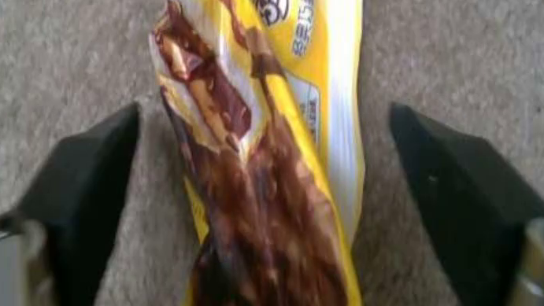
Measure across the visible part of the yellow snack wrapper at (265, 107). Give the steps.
Real size: about 6.0 cm
Endpoints: (165, 109), (358, 107)
Apparent size = sqrt((358 - 165)^2 + (109 - 107)^2) = 193 px
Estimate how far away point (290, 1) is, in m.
0.12
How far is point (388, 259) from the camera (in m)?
0.12
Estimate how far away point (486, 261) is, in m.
0.09
